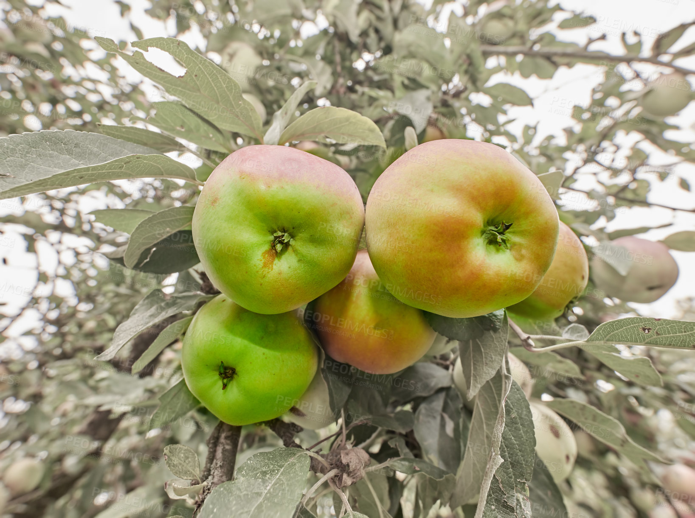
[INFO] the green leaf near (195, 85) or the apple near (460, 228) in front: the apple
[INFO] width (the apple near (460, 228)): 72 millimetres
